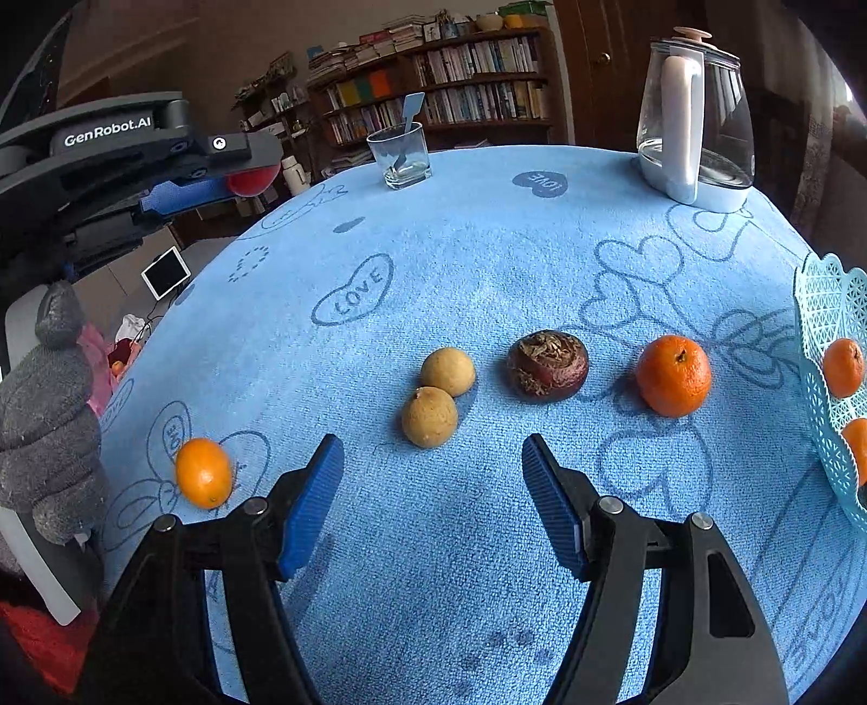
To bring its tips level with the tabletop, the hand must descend 0.9 inches.
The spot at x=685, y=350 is 1.2 inches above the tabletop.
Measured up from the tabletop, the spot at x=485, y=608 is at 0.0 inches.
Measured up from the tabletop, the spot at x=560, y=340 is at 0.7 inches.
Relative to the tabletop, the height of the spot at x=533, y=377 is 0.6 inches.
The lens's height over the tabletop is 5.6 inches.
